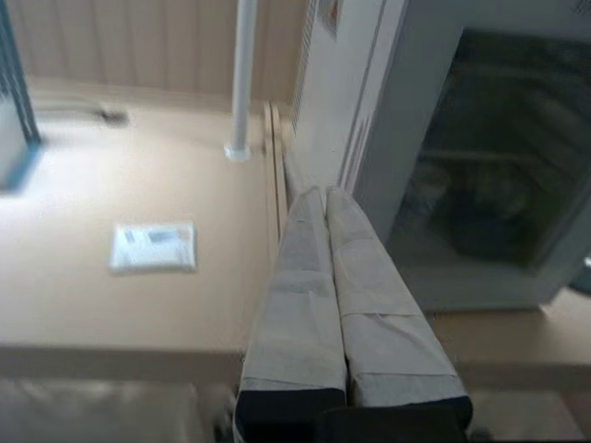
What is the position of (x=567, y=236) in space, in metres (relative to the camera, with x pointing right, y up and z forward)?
(0.376, -0.022, 0.598)

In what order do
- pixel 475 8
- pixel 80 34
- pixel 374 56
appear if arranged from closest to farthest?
pixel 475 8 < pixel 374 56 < pixel 80 34

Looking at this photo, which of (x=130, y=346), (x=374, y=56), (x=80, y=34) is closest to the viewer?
(x=374, y=56)

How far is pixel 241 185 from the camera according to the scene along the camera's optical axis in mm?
830

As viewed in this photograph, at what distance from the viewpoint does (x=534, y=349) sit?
631mm

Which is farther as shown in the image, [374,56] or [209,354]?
[209,354]

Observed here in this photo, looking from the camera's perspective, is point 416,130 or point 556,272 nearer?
point 416,130

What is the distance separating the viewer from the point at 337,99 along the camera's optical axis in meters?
0.529

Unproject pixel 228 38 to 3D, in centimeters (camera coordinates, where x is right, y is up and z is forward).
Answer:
(-15.6, 42.1, 98.0)

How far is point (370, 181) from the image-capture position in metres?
0.463

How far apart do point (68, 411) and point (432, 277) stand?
0.723 meters

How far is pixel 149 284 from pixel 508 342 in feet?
1.747

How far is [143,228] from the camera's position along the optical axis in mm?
692

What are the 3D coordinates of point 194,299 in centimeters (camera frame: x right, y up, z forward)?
(-14.5, -11.1, 60.0)

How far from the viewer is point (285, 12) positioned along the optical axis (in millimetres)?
957

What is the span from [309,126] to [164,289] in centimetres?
33.0

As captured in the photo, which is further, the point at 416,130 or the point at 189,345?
the point at 189,345

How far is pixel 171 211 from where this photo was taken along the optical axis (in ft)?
2.427

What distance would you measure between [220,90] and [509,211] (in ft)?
2.404

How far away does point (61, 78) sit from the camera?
993 mm

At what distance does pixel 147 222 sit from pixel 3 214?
8.89 inches

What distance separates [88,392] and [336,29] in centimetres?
76.5

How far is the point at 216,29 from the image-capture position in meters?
0.966
